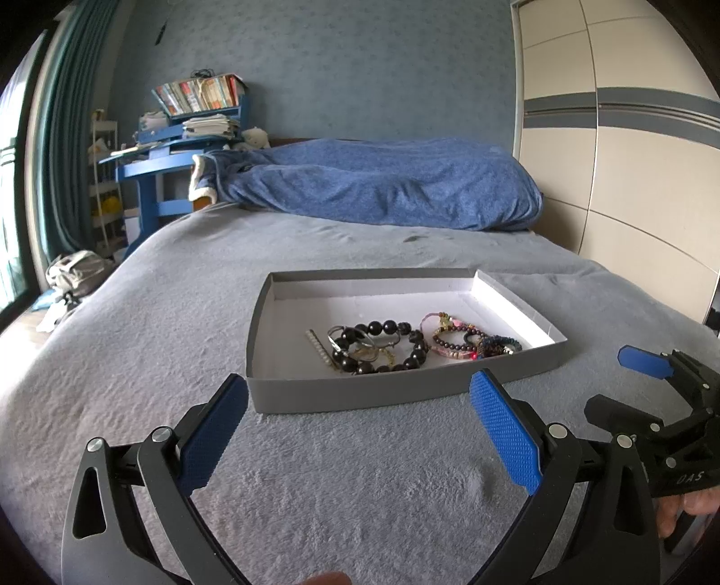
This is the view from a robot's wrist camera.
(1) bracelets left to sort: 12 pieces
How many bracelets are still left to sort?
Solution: There are 12 pieces left to sort.
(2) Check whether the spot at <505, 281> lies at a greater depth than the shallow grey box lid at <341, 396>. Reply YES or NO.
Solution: YES
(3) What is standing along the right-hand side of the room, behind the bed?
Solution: It is a tall cream wardrobe with dark grey bands across its doors.
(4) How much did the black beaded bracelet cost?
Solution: I can't tell its price from the photo.
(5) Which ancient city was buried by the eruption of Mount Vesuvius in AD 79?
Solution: Pompeii
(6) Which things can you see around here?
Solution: Bed, blanket, box with bracelets, desk, books, curtain, wardrobe, bag, grippers
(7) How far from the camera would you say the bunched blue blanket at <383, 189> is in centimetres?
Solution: 94.2 centimeters
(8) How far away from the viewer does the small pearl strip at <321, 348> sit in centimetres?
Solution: 24.9 centimeters
